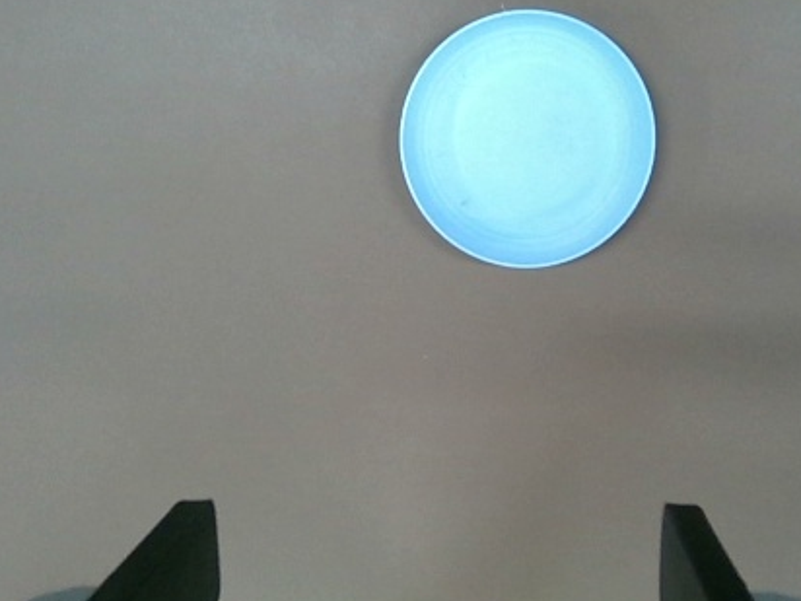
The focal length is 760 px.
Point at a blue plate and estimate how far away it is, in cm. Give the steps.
Pixel: (525, 139)
Edge pixels: (527, 10), (527, 267)
Size in the image = 267 − 10 = 257 px
Physical size ≈ 20.0 cm
Depth = focal length × physical size ÷ size in the image = 760 × 20.0 ÷ 257 = 59.1 cm
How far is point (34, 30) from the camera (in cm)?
61.7
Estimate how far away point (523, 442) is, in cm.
66.6
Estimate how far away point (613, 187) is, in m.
0.601
